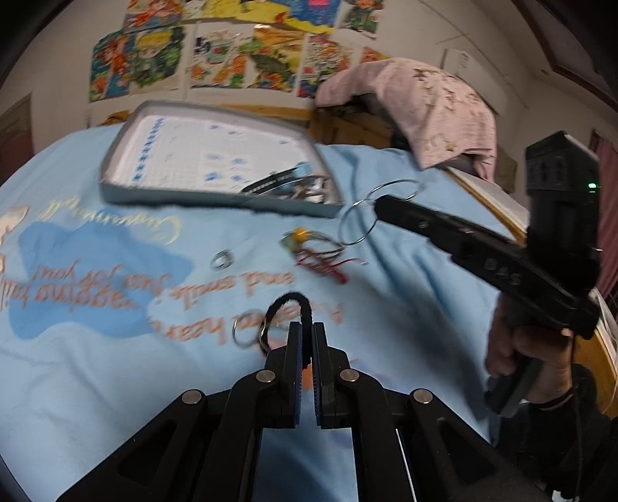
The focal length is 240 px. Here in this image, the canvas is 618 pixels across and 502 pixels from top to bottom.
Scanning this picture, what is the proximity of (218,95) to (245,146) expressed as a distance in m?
0.85

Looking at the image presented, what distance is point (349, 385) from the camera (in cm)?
7.4

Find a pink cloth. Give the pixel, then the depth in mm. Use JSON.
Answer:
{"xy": [425, 104], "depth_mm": 494}

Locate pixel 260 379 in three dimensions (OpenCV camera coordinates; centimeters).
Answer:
(-1.6, 3.9, 7.6)

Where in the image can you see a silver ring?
(223, 258)

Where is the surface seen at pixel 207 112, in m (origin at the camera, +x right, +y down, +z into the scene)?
(-0.191, -0.302, 0.359)

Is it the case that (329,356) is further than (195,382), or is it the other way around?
(195,382)

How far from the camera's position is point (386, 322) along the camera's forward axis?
20.5 cm

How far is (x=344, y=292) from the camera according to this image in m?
0.22

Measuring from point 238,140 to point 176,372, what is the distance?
39.0 cm

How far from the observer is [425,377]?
0.17 m

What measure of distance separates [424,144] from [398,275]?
0.44 metres

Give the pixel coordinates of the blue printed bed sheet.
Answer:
(96,366)

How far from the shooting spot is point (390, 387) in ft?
0.48

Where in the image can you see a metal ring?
(247, 331)

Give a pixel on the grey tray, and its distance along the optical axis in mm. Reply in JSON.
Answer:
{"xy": [216, 192], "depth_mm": 258}

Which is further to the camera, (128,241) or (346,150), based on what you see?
(346,150)

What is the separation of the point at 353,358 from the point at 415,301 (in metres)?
0.12

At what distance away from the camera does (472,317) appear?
23.9 centimetres

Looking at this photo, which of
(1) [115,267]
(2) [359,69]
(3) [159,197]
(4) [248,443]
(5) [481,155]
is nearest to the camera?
(4) [248,443]

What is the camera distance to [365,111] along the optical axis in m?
0.82

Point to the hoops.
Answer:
[357,224]

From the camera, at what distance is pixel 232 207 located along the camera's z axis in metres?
0.28
